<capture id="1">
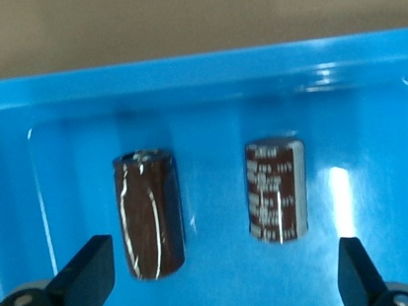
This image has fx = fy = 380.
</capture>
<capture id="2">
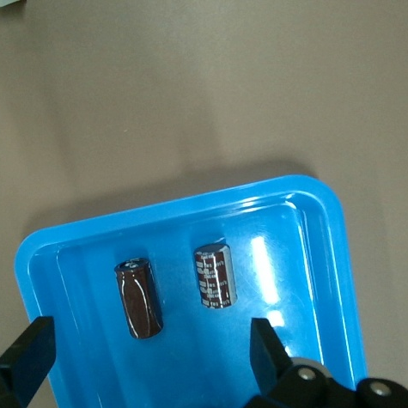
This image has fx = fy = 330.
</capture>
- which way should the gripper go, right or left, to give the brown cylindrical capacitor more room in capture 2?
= right
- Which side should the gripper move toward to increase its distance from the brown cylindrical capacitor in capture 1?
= left
